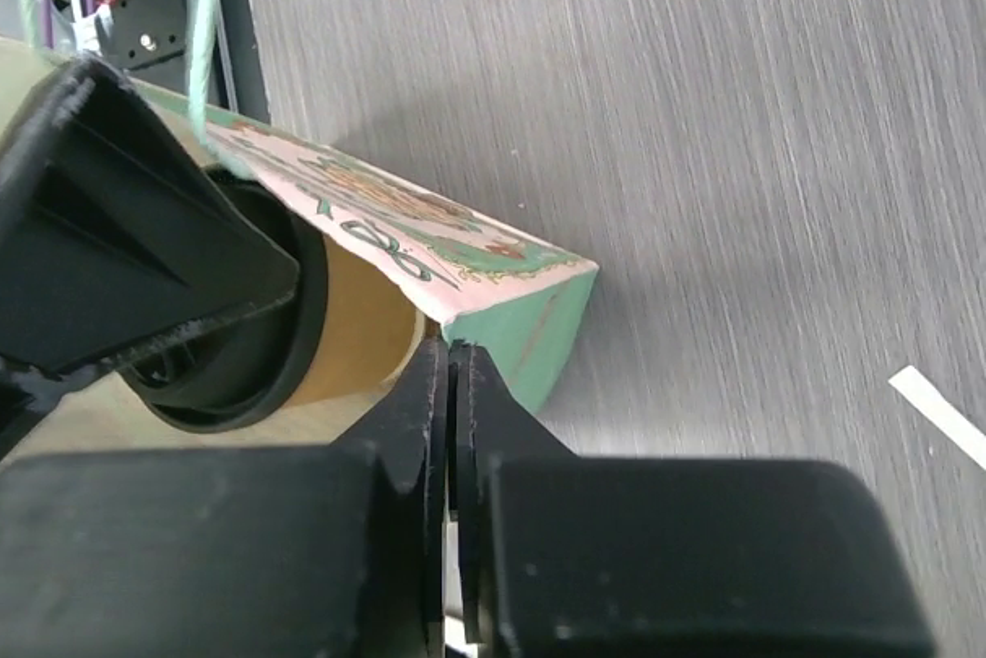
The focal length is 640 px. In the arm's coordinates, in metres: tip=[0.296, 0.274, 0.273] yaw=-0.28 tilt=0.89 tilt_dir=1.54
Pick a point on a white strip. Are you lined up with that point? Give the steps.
White strip: pixel (915, 389)
Where the gripper would land if it went straight down: (580, 307)
Error right in the picture ≈ 0.181 m
Error up in the picture ≈ -0.040 m
Picture right, in the arm's axes = (cos(yaw), sin(yaw)) = (cos(-0.28), sin(-0.28)) = (0.961, -0.276)
Picture up, in the arm's axes = (-sin(yaw), cos(yaw)) = (0.276, 0.961)
Move = error right * picture right + error up * picture up = 0.181 * (0.961, -0.276) + (-0.040) * (0.276, 0.961) = (0.163, -0.088) m
New position = tip + move = (0.296, 0.274) + (0.163, -0.088) = (0.459, 0.186) m
Distance to move = sqrt(0.163^2 + (-0.088)^2) = 0.185 m
Lined up (within 0.02 m)? 0.185 >= 0.02, so no
